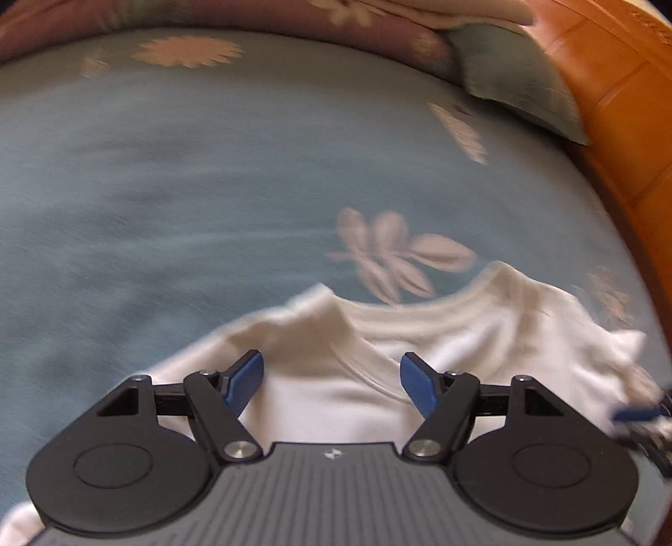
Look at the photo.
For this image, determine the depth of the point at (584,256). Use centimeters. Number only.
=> 36.1
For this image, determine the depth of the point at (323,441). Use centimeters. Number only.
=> 14.1
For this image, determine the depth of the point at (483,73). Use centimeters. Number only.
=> 45.7
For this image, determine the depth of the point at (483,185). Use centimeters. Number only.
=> 32.5
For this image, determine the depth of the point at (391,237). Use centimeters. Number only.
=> 22.6
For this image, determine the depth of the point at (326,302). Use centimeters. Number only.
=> 16.8
